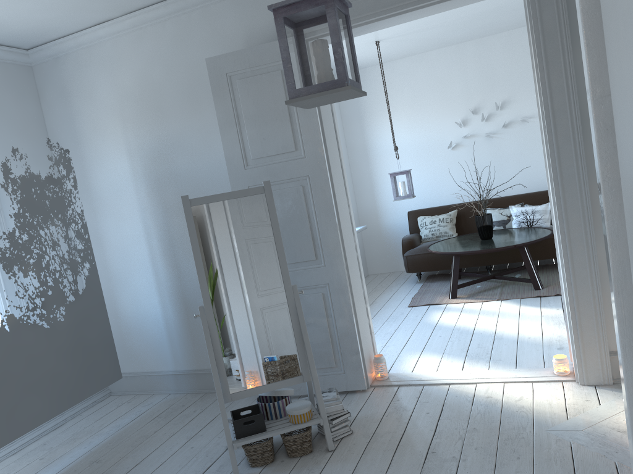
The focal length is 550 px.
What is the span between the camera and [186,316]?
13.8 ft

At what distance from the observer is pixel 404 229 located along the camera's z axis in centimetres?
753

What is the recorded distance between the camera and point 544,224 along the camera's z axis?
6312 mm

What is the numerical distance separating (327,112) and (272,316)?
57.1 inches

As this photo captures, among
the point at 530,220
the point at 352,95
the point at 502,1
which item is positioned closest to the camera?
the point at 352,95

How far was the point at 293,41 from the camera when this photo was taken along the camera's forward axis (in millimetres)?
1780

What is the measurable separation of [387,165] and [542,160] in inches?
76.9

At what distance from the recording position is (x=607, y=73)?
0.55 metres

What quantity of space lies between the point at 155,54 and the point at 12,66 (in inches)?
46.6

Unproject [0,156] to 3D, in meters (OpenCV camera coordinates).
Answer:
(-2.28, -0.66, 3.96)

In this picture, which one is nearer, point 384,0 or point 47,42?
point 384,0

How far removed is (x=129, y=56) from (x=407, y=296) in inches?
147

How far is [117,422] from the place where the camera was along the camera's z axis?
3.94 m

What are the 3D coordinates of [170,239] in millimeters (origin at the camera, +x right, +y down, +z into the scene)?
(-1096, -60, 4127)

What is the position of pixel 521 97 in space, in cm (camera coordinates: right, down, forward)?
(251, -183, 671)

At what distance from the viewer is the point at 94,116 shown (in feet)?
13.7

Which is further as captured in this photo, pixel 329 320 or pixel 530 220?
pixel 530 220

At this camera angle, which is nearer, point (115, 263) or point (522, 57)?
point (115, 263)

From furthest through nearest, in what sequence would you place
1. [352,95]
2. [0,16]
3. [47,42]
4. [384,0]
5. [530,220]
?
[530,220] > [47,42] > [0,16] > [384,0] > [352,95]

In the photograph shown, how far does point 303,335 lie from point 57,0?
2.54m

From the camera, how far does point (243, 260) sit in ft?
9.84

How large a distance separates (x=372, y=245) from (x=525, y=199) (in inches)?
83.9

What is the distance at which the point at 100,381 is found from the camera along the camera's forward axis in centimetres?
388
